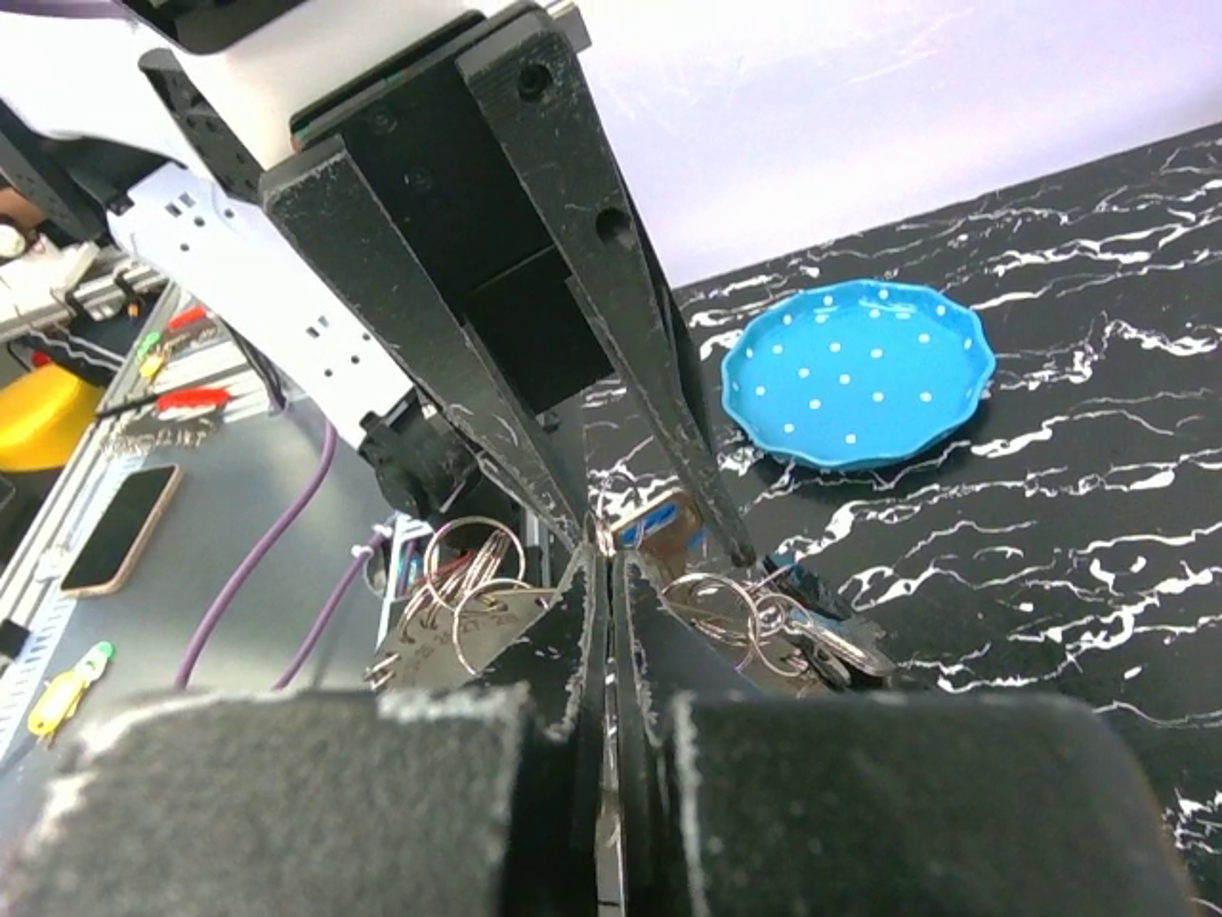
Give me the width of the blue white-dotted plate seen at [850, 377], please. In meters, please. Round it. Maybe 0.19 m.
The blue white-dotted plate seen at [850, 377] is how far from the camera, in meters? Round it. Around 0.57 m.
